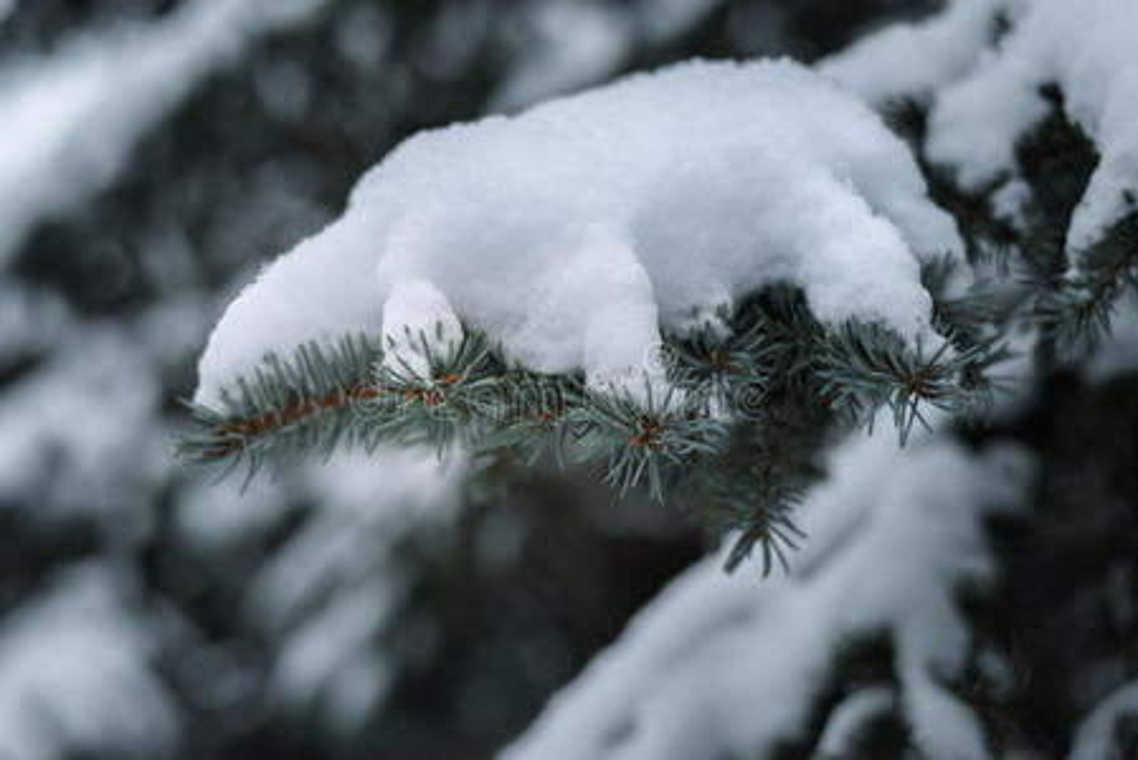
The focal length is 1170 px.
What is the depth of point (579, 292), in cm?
34.2
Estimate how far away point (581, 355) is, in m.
0.341
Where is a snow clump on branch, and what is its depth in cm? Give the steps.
Location: (614, 229)
Endpoints: (226, 312), (918, 176)
Span in the image = √((918 - 226)² + (312 - 176)²) = 705 px
Physical span ≈ 22.0 cm
Distance = focal length · physical span / span in the image = 1170 · 22.0 / 705 = 36.5 cm
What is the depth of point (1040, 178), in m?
0.425
